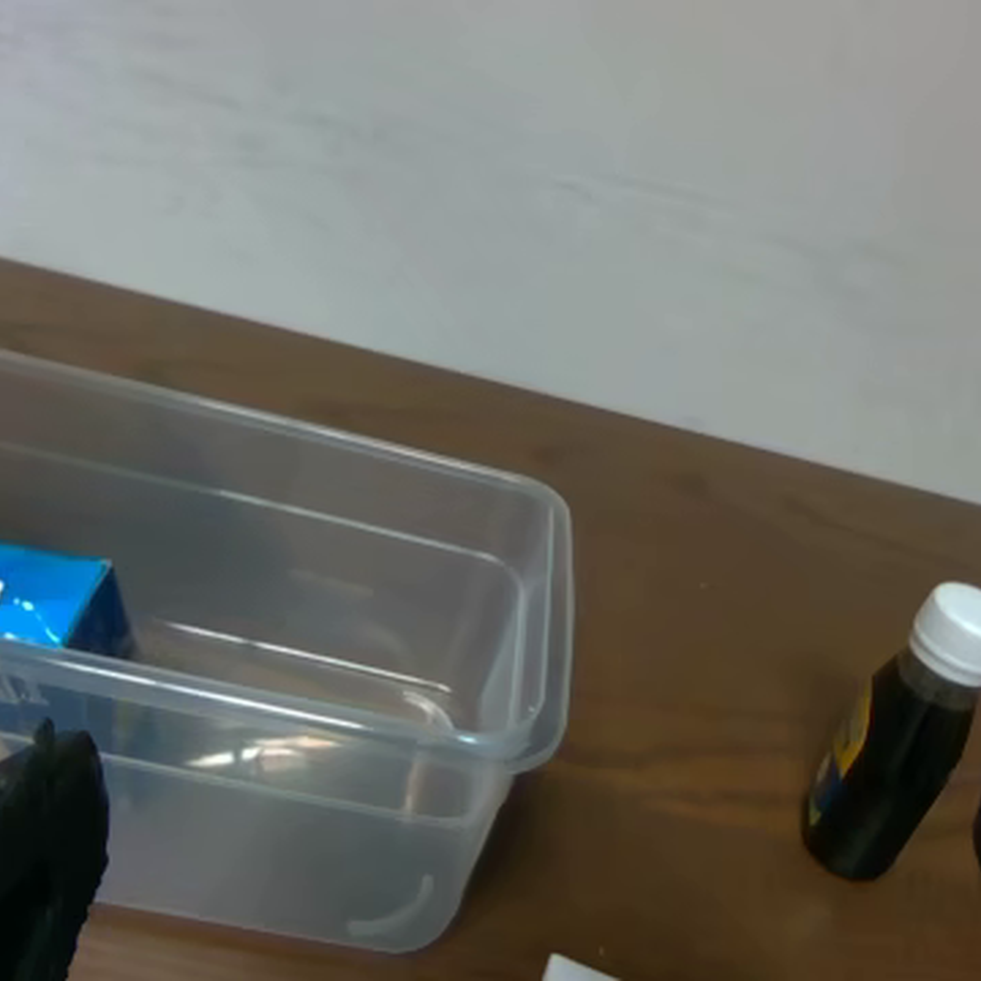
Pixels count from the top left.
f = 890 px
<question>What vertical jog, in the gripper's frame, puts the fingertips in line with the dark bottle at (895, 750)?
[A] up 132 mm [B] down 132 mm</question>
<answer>[B]</answer>
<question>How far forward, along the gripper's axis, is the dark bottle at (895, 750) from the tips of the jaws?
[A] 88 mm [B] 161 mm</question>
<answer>[B]</answer>
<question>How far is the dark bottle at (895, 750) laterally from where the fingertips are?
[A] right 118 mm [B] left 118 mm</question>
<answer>[A]</answer>
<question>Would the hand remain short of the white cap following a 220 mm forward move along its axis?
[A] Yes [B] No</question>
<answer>[B]</answer>
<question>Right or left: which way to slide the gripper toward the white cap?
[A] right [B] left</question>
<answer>[A]</answer>
